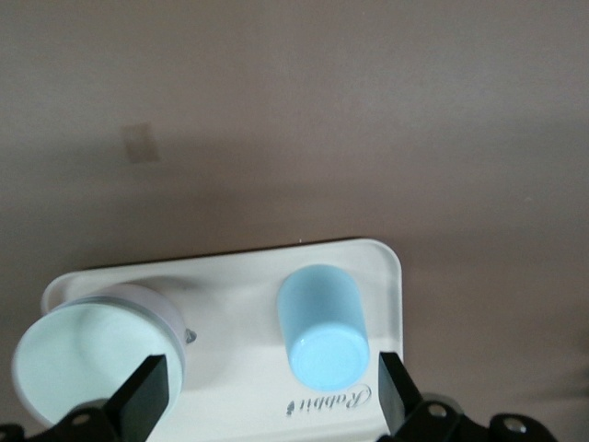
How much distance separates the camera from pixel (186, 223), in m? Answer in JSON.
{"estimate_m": 0.306}
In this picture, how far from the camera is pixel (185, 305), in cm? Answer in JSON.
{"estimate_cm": 32.4}
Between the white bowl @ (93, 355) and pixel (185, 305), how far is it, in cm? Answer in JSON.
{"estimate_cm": 8.6}
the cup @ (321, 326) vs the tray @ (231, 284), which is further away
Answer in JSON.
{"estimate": "tray"}
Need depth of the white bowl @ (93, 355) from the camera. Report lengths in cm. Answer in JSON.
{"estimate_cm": 30.5}
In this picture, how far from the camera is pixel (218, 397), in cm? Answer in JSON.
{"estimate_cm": 35.2}
